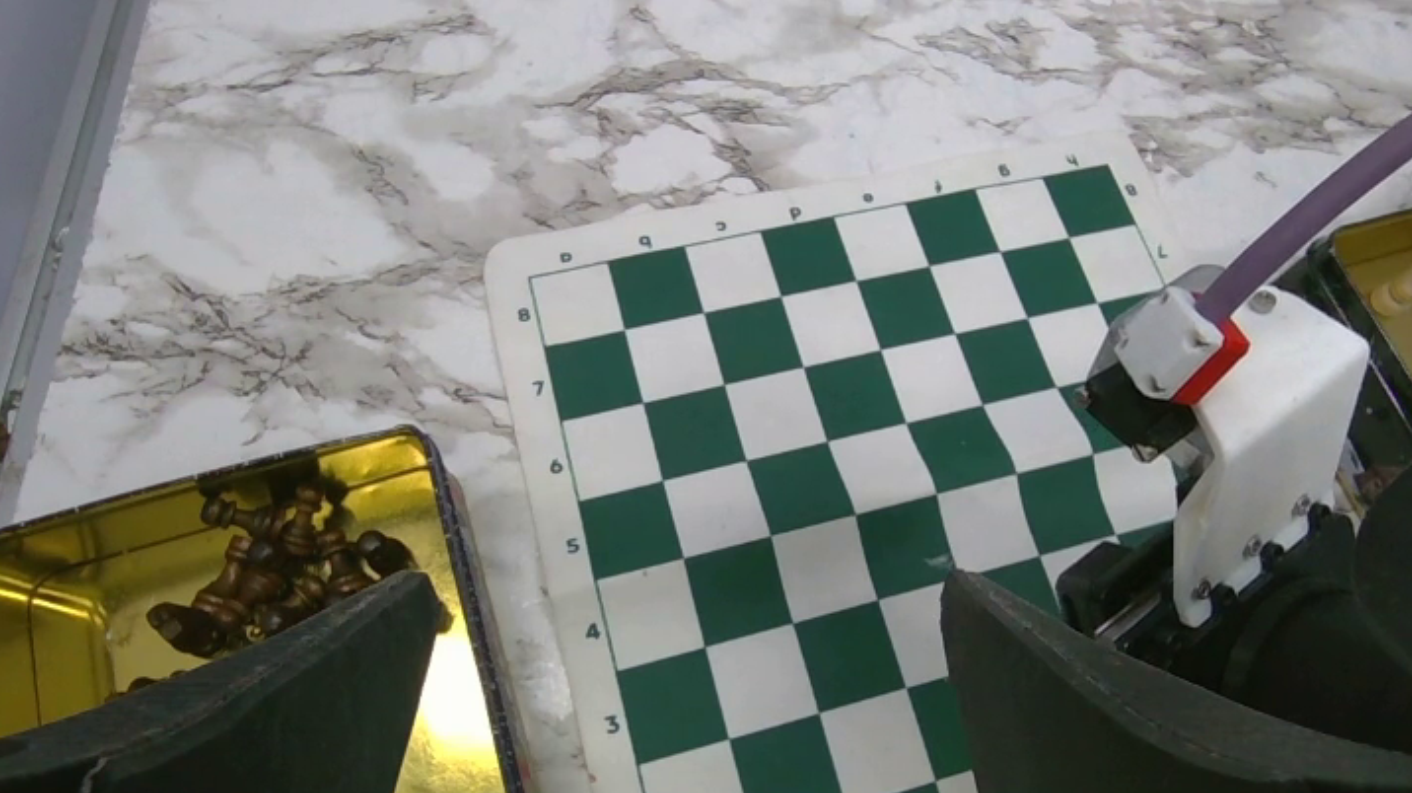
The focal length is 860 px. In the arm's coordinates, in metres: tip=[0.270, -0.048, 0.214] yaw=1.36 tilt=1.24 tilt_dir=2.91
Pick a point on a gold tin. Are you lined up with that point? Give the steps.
Gold tin: pixel (42, 590)
Spot straight below the gripper: (675, 713)
Gap right in the image ≈ -0.241 m
Gap up in the image ≈ 0.042 m
Image right, in the arm's axes = (cos(yaw), sin(yaw)) = (cos(1.36), sin(1.36)) = (0.209, 0.978)
Image up, in the arm's axes = (-sin(yaw), cos(yaw)) = (-0.978, 0.209)
Move = gap right × image right + gap up × image up = -0.241 × (0.209, 0.978) + 0.042 × (-0.978, 0.209) = (-0.091, -0.227) m
New position = tip + move = (0.270, -0.048) + (-0.091, -0.227) = (0.179, -0.275) m
Length of the move = √((-0.091)² + (-0.227)²) = 0.245 m
Lined up (within 0.02 m)? 0.245 ≥ 0.02, so no
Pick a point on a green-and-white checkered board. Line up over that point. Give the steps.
Green-and-white checkered board: pixel (797, 358)
Spot straight below the gripper: (675, 713)
Gap right in the image ≈ 0.053 m
Gap up in the image ≈ 0.155 m
Image right, in the arm's axes = (cos(yaw), sin(yaw)) = (cos(1.36), sin(1.36)) = (0.209, 0.978)
Image up, in the arm's axes = (-sin(yaw), cos(yaw)) = (-0.978, 0.209)
Move = gap right × image right + gap up × image up = 0.053 × (0.209, 0.978) + 0.155 × (-0.978, 0.209) = (-0.141, 0.084) m
New position = tip + move = (0.270, -0.048) + (-0.141, 0.084) = (0.129, 0.036) m
Length of the move = √((-0.141)² + 0.084²) = 0.164 m
Lined up already (within 0.02 m)? 0.164 ≥ 0.02, so no
